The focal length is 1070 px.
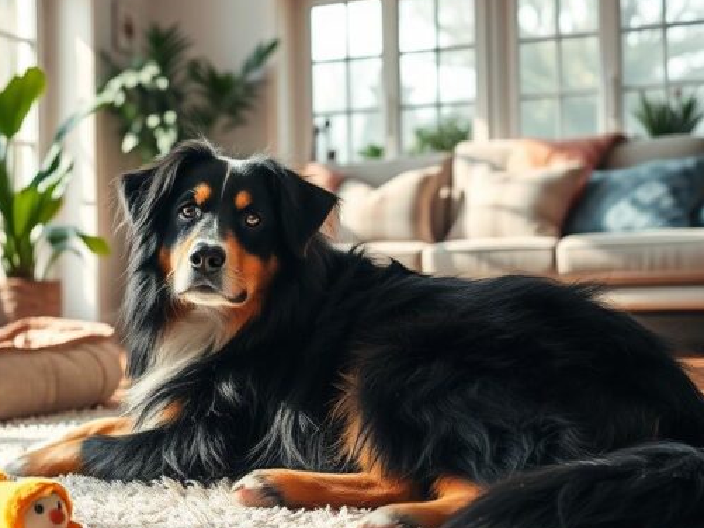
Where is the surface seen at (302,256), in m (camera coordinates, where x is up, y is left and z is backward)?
(0.01, 0.09, -2.00)

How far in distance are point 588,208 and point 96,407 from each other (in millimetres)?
3081

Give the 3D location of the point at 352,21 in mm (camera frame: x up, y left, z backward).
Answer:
(1602, 8, -7194)

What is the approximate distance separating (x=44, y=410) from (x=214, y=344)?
1.29 metres

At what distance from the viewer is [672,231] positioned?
17.1ft

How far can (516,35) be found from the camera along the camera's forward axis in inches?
271

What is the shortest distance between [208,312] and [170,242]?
0.50 ft

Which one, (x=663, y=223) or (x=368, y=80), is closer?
(x=663, y=223)

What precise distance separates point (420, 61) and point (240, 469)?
17.9 ft

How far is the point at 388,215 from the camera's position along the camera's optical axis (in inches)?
226

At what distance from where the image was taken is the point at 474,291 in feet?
6.12

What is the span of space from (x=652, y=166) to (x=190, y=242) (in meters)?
4.09

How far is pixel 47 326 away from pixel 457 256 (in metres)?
2.41

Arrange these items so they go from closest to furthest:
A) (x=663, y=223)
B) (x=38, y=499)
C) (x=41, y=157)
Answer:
(x=38, y=499), (x=663, y=223), (x=41, y=157)

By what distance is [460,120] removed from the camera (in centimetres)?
697

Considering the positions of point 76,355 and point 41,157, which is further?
point 41,157

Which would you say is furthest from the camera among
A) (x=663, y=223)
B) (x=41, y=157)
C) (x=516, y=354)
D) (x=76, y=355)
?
(x=41, y=157)

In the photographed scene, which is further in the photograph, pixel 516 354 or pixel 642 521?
pixel 516 354

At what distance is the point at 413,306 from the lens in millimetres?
1867

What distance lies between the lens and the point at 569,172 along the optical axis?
5618mm

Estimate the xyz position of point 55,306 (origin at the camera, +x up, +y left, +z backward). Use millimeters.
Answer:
(-207, 1443, -5097)

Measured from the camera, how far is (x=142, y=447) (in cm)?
190

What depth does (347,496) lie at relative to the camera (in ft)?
5.45
